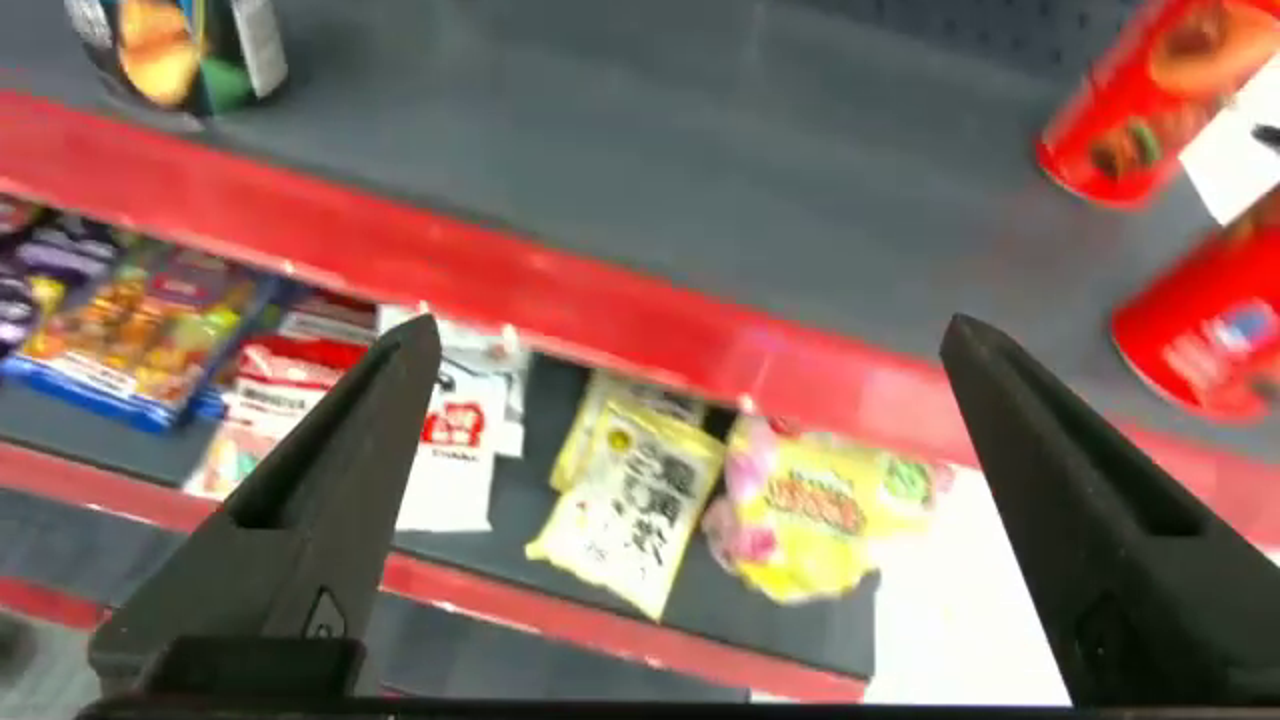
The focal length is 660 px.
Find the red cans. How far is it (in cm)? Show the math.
Pixel: (1173, 101)
Opposite edges: (1117, 48), (1205, 123)
Span in pixels = sqrt((1205 - 1117)^2 + (123 - 48)^2) = 116 px
Physical span: about 5.9 cm
Depth = focal length * physical span / span in pixels = 660 * 5.9 / 116 = 33.6 cm
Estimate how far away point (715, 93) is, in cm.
35.5
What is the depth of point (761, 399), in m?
0.28
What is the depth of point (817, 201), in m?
0.31
